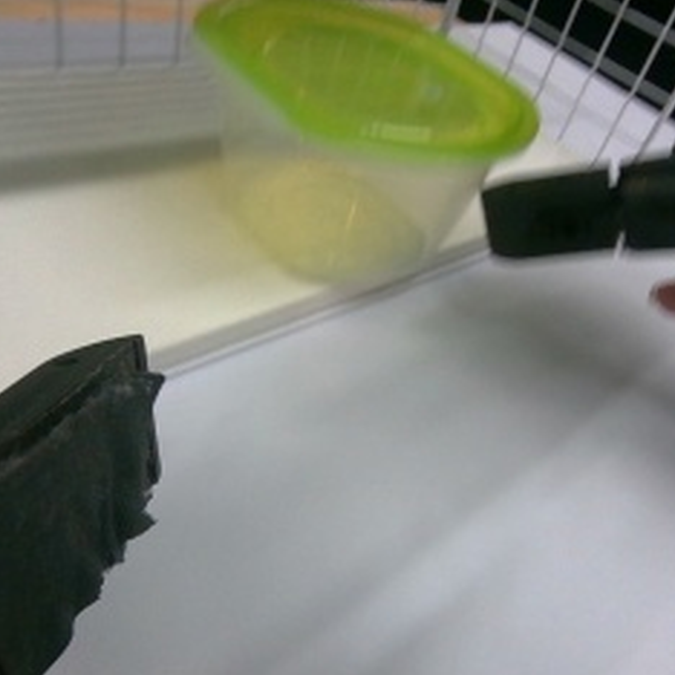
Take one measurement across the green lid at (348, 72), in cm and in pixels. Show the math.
Real size ~ 10.6 cm
Edge pixels: (198, 35), (534, 119)
Size in pixels = sqrt((534 - 198)**2 + (119 - 35)**2) = 346 px
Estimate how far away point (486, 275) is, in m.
0.270
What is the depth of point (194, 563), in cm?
14.8
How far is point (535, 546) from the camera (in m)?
0.180
